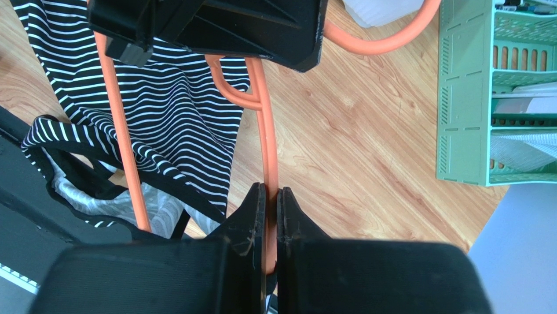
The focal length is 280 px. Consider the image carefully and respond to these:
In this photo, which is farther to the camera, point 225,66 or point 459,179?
point 459,179

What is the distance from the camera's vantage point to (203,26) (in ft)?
0.356

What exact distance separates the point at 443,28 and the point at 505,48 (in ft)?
0.473

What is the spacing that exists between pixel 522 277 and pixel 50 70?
723mm

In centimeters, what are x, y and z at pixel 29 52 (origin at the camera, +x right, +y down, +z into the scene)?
(-29.0, -12.2, 32.2)

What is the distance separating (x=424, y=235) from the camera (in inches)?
19.23

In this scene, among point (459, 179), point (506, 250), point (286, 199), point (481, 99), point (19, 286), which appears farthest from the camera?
point (506, 250)

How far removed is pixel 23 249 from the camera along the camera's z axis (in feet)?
1.073

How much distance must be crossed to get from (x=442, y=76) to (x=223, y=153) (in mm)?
381

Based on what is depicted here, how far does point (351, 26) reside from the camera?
431mm

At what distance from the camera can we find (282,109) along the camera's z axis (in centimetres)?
40.8

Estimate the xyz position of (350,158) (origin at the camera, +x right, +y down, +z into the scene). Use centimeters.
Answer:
(11.1, 0.3, 44.2)

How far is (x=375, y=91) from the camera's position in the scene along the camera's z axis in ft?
1.471

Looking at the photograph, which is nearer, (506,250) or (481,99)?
(481,99)

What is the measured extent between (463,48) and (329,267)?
0.517 meters

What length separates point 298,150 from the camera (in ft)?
1.372

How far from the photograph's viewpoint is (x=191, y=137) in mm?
354

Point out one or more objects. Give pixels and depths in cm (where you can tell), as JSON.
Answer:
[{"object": "hanger", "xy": [265, 130]}, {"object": "striped fabric", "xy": [174, 111], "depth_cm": 35.5}]
